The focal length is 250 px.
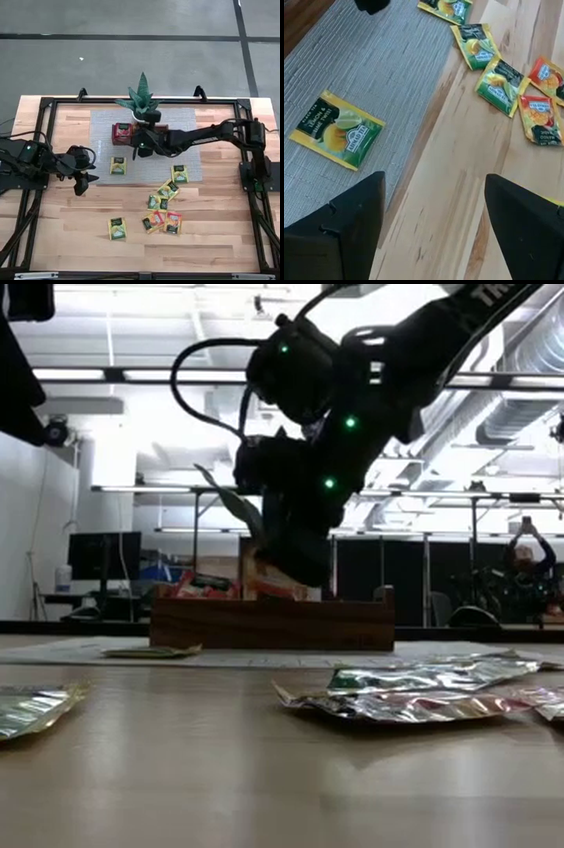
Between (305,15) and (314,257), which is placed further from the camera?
(305,15)

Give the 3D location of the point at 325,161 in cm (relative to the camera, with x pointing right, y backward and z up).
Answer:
(-10.0, -25.2, -2.2)

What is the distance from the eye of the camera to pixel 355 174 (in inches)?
10.09

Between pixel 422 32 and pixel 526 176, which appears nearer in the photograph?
pixel 526 176

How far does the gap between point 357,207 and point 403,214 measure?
0.632ft

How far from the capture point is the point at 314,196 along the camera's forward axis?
0.238 m

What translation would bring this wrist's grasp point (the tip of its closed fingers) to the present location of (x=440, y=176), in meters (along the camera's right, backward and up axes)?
(0.011, -0.173, -0.021)

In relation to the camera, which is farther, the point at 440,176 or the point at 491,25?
the point at 491,25

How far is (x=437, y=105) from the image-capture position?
0.316 m

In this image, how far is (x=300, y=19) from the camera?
28.2 centimetres

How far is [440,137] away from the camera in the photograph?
0.988ft

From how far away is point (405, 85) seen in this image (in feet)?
1.031

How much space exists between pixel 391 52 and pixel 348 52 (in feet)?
0.177

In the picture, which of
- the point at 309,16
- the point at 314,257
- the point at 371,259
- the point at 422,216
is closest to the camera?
the point at 314,257

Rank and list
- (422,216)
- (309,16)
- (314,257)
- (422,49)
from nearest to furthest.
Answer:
(314,257)
(422,216)
(309,16)
(422,49)

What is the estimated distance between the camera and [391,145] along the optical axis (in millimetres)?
279

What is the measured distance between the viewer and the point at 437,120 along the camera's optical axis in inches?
12.14

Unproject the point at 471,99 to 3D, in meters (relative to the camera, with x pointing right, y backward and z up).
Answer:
(0.062, -0.335, 0.054)

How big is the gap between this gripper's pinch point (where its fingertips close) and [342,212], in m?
0.051

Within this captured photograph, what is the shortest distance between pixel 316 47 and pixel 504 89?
0.817ft

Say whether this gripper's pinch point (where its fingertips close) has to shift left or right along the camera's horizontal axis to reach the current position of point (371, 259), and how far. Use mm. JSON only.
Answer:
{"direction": "left", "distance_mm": 25}

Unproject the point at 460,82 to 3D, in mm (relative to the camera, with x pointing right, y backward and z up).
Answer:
(48, -340, 77)

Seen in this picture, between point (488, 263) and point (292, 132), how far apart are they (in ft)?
0.801

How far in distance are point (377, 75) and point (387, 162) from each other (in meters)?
0.110

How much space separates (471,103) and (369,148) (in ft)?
0.481

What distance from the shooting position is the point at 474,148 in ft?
1.015

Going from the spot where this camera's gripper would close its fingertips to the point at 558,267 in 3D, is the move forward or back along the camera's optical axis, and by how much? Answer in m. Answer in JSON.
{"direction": "back", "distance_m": 0.047}
